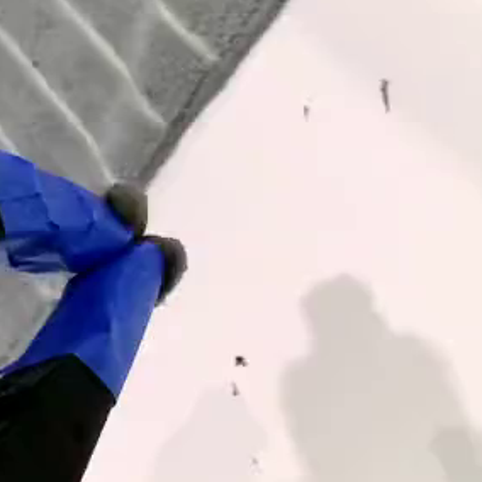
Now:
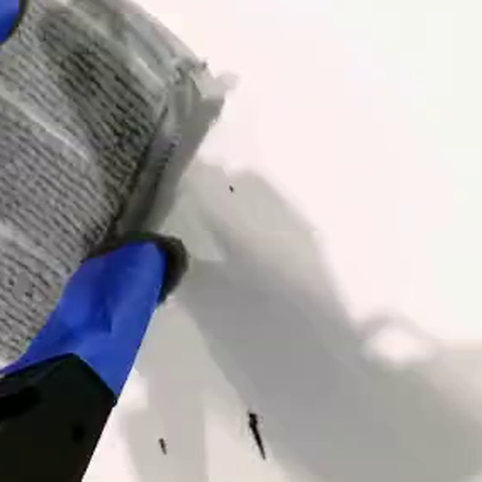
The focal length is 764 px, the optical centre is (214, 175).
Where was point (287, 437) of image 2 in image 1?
[405, 107]
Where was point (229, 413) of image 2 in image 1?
[361, 93]
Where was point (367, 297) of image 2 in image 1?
out of view
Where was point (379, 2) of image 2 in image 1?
out of view
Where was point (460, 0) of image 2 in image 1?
out of view
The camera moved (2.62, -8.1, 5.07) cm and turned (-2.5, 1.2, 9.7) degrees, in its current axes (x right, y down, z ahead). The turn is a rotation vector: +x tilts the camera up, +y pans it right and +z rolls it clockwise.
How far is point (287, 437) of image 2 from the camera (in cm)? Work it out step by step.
In image 1: (405, 107)
Lens distortion: small
With the camera's turn undone = (405, 107) rotated by (2.5, -1.2, -9.7) degrees = (372, 44)
Shift in y = 44 − 437 = -393 px
Pixels from centre = 44 − 175 = -131 px
Depth = (focal length × move down − pixels from centre × move ahead) ÷ shift = (764 × (-8.1) − (-131) × 5.07) ÷ (-393) = (-6188.4 − (-664.17)) ÷ (-393) = -5524.23 ÷ (-393) = 14.1 cm
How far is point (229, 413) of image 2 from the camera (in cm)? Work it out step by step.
In image 1: (361, 93)
Lens distortion: small
With the camera's turn undone = (361, 93) rotated by (2.5, -1.2, -9.7) degrees = (327, 37)
Shift in y = 37 − 413 = -376 px
Pixels from centre = 37 − 175 = -138 px
Depth = (focal length × move down − pixels from centre × move ahead) ÷ shift = (764 × (-8.1) − (-138) × 5.07) ÷ (-376) = (-6188.4 − (-699.66)) ÷ (-376) = -5488.74 ÷ (-376) = 14.6 cm
